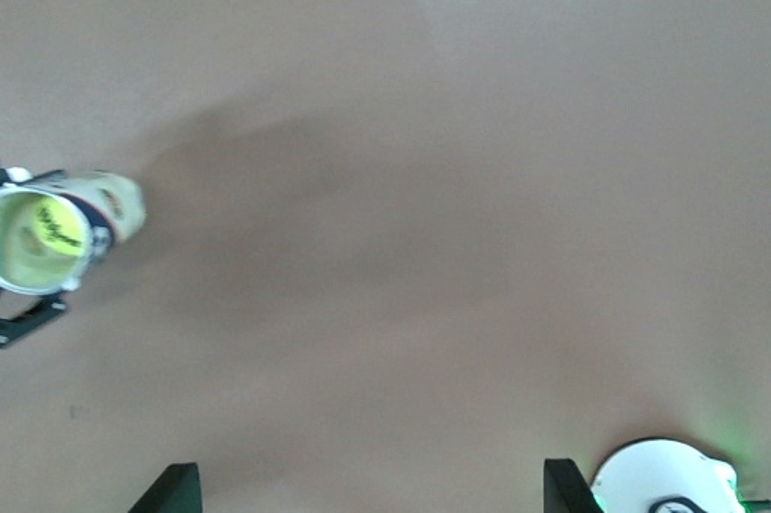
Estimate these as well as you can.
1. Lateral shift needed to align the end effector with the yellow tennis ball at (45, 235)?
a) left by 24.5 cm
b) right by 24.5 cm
a
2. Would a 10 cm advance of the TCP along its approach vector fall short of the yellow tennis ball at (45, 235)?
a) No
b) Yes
b
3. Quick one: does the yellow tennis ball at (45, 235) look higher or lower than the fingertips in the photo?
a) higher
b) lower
a
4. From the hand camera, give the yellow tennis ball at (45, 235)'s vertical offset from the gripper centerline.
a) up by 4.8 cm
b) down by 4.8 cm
a
